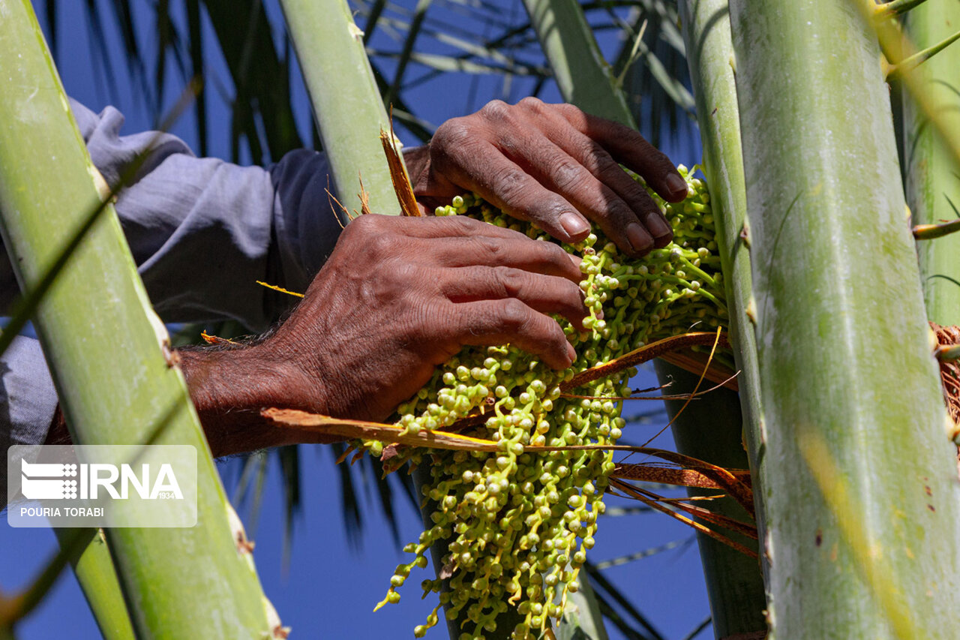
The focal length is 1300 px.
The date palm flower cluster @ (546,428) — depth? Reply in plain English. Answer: The date palm flower cluster @ (546,428) has a depth from the camera of 28.5 inches.
